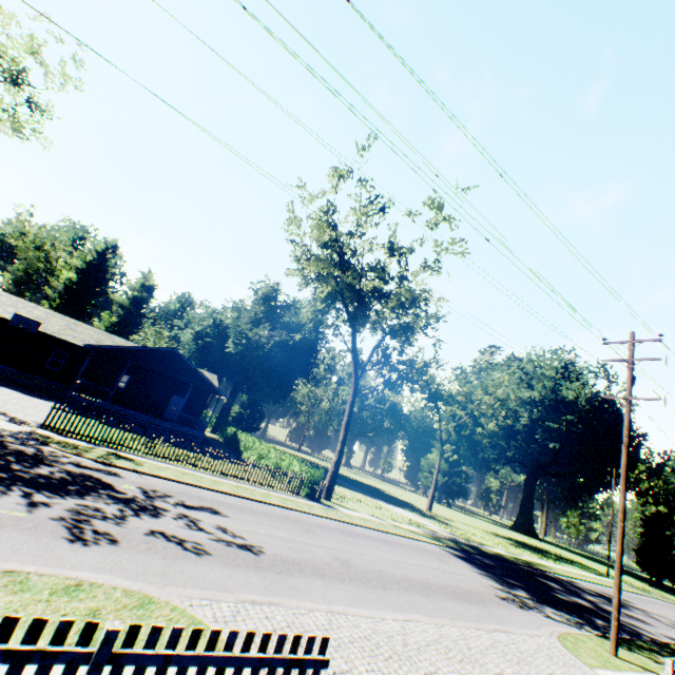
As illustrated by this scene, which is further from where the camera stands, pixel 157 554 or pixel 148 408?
pixel 148 408

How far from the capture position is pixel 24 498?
7.92 m

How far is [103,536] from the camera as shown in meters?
7.42

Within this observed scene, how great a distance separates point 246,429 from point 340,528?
4294cm

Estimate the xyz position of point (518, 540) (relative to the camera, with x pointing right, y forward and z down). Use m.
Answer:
(25.09, 46.81, 28.16)

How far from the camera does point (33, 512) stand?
7.42 metres

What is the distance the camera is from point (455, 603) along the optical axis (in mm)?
11055

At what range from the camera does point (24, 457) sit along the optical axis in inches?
420

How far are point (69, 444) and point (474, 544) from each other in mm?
27409

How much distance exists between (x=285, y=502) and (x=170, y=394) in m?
20.1

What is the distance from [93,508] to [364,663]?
738cm

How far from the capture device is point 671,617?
81.7ft

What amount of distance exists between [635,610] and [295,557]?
2712cm

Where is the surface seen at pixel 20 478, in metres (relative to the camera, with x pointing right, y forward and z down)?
(-8.41, 8.95, 3.74)

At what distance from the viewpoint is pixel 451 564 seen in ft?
55.1

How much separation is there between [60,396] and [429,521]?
3526 centimetres

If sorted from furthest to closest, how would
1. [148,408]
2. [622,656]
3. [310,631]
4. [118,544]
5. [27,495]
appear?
[148,408], [622,656], [27,495], [118,544], [310,631]

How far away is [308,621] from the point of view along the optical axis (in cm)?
679

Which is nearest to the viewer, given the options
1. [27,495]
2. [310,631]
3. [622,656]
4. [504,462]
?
[310,631]

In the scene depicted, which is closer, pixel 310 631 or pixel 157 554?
pixel 310 631

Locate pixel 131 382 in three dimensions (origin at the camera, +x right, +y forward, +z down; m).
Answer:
(-18.67, 30.56, 4.06)

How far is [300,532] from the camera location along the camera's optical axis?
43.1 ft

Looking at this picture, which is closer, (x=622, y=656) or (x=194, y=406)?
(x=622, y=656)
